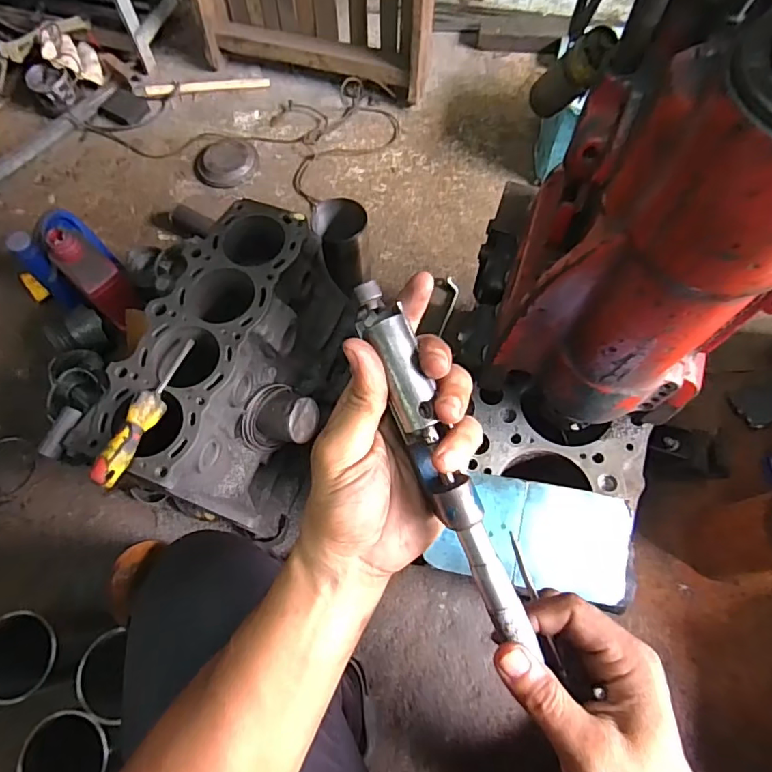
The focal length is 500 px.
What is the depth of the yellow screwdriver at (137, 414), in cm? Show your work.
Edge pixels: (194, 338), (96, 484)
Actual span across the view ≈ 20.6 cm
Span in pixels = √((194 − 96)² + (484 − 338)²) = 176 px
Depth = focal length × actual span ÷ span in pixels = 500 × 20.6 ÷ 176 = 58.5 cm
